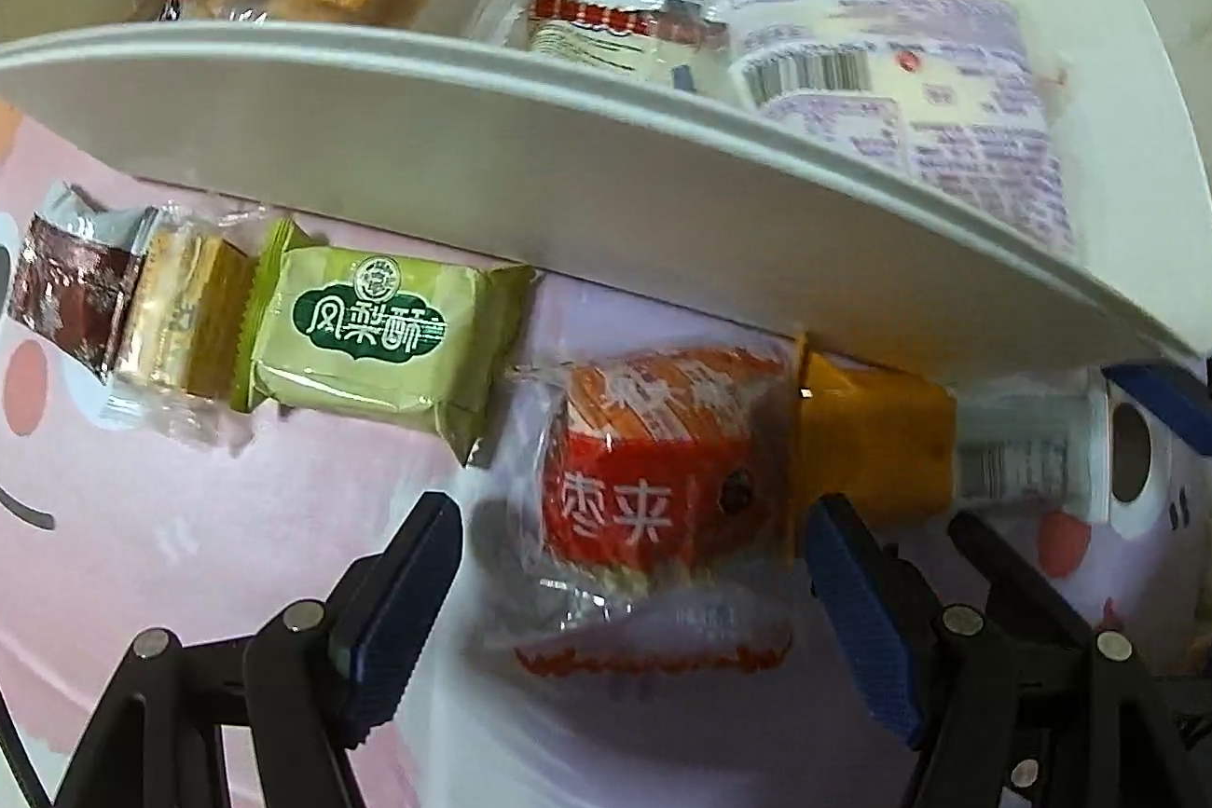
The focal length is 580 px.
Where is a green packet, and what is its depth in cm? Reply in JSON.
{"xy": [393, 339], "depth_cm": 11.7}
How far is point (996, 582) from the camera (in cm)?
11.3
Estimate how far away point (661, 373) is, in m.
0.118
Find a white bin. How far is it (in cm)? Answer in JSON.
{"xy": [507, 154], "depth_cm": 7.5}
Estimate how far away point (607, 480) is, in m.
0.105
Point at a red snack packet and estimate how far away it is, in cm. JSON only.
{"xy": [663, 473], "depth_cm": 10.4}
